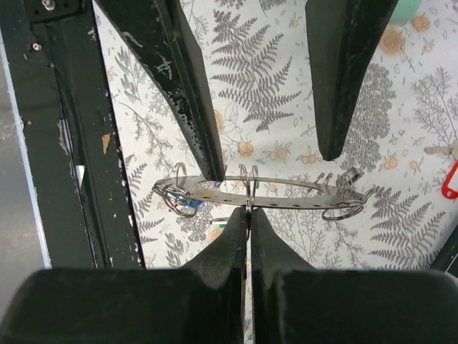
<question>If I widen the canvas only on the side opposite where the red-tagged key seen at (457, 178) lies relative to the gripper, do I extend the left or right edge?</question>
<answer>left</answer>
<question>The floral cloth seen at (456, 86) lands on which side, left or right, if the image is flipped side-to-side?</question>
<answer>left</answer>
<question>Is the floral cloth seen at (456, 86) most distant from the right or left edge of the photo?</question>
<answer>left</answer>
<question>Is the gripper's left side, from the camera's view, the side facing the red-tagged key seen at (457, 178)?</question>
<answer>no</answer>
